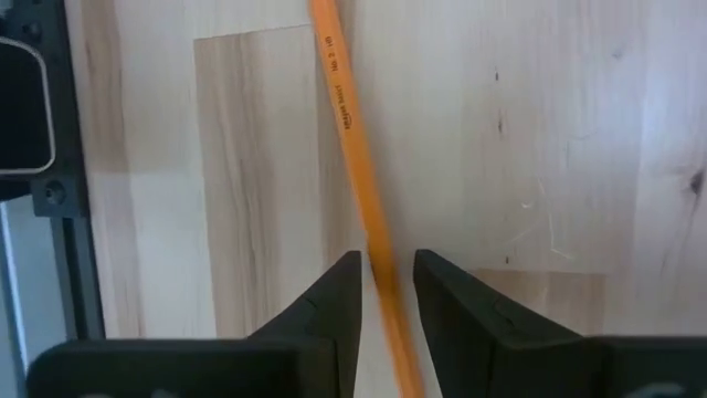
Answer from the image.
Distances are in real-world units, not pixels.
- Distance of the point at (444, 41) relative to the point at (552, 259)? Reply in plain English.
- The direct distance between the point at (552, 259) and the point at (444, 41) works out to 0.059 m.
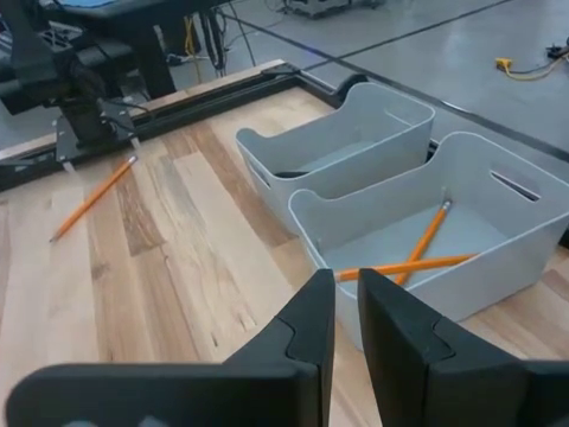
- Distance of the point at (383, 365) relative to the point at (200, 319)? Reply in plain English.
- The direct distance between the point at (200, 319) and the point at (383, 365) works out to 0.294 m.
